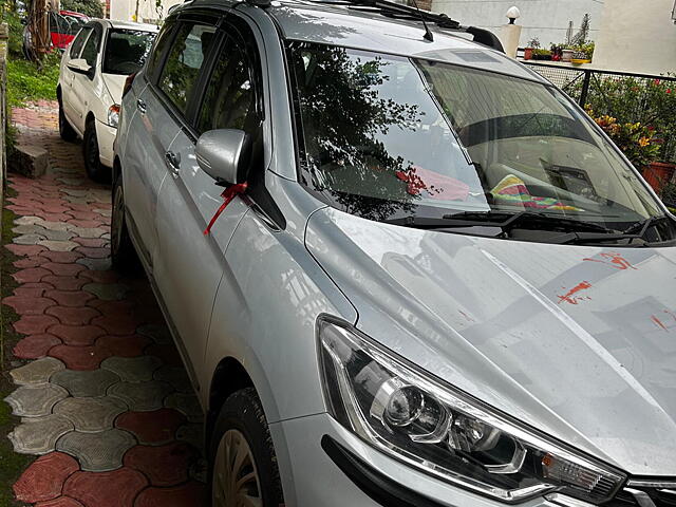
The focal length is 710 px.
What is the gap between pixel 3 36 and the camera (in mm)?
8992

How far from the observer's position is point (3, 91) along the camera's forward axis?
21.6ft

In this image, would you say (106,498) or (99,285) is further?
(99,285)

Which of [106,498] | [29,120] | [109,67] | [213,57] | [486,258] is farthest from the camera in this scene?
[29,120]

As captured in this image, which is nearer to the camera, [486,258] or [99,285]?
[486,258]

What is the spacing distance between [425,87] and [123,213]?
87.8 inches

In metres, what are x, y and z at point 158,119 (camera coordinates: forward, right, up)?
(3.58, -0.91, 0.68)

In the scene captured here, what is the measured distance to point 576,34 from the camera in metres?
20.8

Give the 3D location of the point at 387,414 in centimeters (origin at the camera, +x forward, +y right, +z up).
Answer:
(159, 11, -36)

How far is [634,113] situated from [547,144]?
6.83m

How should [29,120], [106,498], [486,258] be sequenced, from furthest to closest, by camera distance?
[29,120], [106,498], [486,258]

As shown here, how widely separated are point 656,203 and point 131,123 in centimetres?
282

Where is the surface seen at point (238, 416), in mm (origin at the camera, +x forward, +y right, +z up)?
(2021, -286, -467)

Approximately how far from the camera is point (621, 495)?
1.45 meters

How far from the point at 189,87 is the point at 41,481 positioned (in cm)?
185

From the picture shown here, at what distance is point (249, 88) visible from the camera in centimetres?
273

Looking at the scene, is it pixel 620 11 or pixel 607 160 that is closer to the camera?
pixel 607 160

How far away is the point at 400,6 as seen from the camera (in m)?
3.70

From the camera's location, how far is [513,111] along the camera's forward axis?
3043mm

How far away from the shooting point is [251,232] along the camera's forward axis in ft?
7.38

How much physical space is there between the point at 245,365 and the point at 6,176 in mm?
5614

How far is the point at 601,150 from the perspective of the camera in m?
3.13

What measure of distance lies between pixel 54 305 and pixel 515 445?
3.36 m
